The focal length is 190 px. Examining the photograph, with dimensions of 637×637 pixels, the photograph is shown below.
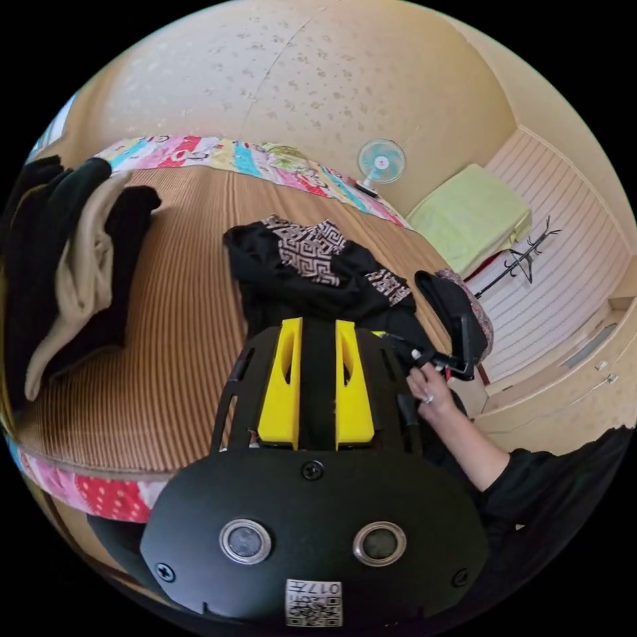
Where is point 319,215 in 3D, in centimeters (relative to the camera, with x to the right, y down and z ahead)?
(-1.1, -43.5, 67.0)

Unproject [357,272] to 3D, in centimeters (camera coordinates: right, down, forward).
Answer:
(10.0, -14.9, 50.9)

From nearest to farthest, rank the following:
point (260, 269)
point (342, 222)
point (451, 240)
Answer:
1. point (260, 269)
2. point (342, 222)
3. point (451, 240)

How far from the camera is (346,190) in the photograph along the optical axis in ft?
3.72

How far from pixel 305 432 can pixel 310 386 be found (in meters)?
0.07

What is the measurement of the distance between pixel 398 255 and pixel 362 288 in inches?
19.28

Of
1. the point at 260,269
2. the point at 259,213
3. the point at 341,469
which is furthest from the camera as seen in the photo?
the point at 259,213

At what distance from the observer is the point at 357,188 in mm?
1337

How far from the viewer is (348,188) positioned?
121.6cm

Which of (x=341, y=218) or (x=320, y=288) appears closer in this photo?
(x=320, y=288)

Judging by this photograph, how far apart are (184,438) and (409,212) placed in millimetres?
2908

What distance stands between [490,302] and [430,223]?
138.4 cm

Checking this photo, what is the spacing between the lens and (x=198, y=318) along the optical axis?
0.26m

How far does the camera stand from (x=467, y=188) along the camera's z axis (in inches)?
60.41

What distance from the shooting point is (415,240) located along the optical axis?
1.15 meters

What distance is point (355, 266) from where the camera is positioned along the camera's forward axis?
0.52 meters

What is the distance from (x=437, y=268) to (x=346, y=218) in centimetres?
68.3

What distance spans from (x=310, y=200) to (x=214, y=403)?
2.738 ft

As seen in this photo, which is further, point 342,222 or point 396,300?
point 342,222

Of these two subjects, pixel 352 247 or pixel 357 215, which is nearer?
pixel 352 247

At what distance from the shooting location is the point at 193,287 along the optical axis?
0.908 feet

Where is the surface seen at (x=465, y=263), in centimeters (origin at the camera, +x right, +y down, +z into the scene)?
(168.8, -73.4, 176.0)

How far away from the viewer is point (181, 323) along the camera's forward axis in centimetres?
23.6
